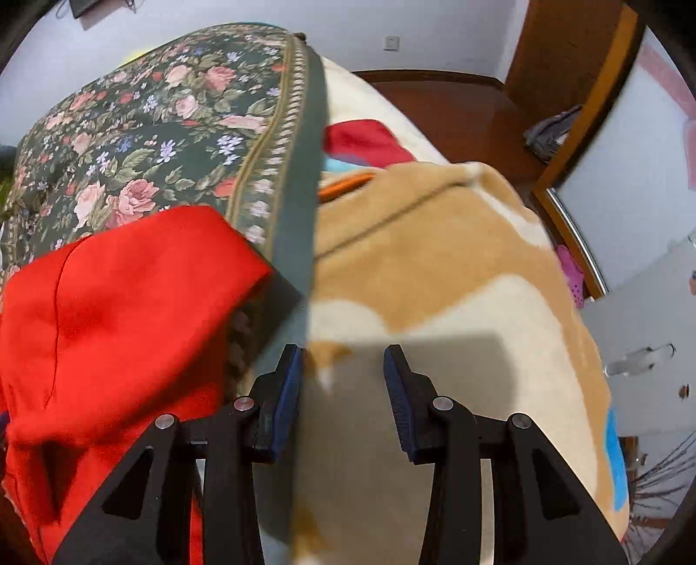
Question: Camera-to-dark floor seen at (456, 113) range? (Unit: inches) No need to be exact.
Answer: about 41 in

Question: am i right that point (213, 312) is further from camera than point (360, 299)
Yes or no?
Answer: no

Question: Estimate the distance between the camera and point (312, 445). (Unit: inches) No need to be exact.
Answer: about 4 in

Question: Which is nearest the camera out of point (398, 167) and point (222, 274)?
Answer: point (222, 274)

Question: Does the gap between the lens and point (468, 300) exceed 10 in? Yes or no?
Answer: no

